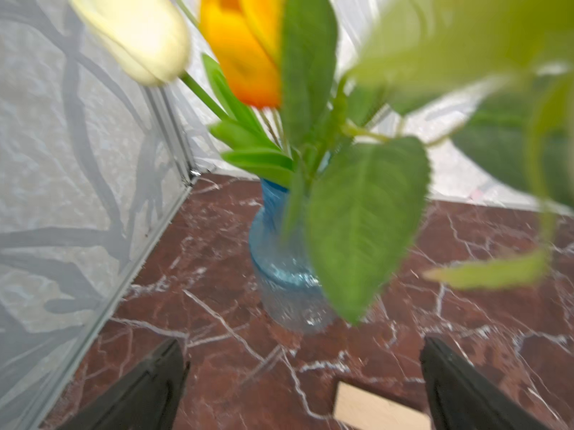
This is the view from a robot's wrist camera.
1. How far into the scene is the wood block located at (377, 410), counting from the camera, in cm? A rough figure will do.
It's roughly 24cm from the lens.
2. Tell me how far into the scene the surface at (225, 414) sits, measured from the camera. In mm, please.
About 251mm.
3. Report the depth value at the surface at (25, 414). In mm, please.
The depth is 302mm.
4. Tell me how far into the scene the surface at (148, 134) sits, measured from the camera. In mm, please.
Roughly 439mm from the viewpoint.
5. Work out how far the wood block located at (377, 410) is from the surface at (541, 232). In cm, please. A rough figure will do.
Straight line: 40cm.
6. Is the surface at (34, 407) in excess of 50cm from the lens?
no
